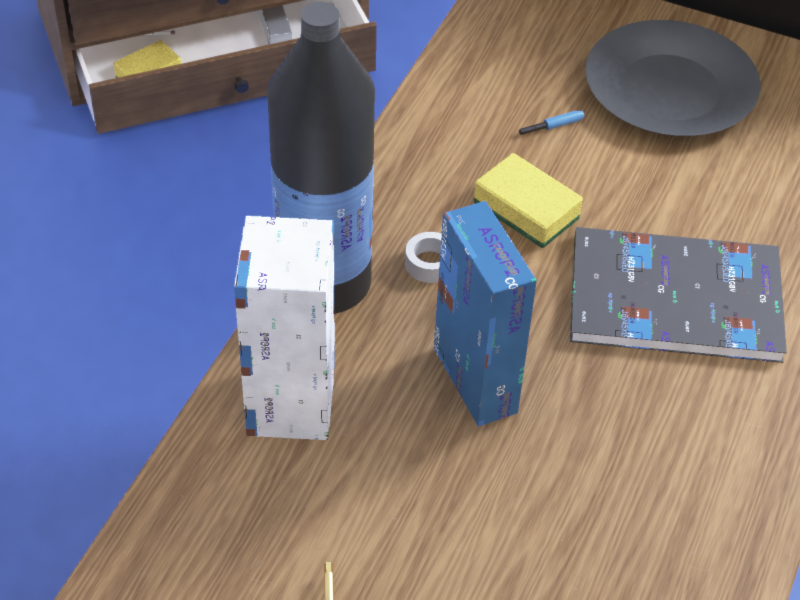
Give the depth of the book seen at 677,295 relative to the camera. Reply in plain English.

The distance between the camera and the book seen at 677,295 comes out to 1.42 metres.

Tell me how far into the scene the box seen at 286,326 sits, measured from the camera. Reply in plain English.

Looking through the camera, the box seen at 286,326 is about 1.21 metres away.

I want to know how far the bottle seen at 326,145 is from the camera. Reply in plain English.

In camera coordinates, the bottle seen at 326,145 has a depth of 1.25 metres.

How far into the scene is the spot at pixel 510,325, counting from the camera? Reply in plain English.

Along the camera's viewing axis, the spot at pixel 510,325 is 1.24 metres out.

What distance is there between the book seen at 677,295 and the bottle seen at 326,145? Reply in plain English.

Measured in 3D, the distance from the book seen at 677,295 to the bottle seen at 326,145 is 0.38 metres.

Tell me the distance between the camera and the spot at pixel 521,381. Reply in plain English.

Looking through the camera, the spot at pixel 521,381 is about 1.31 metres away.

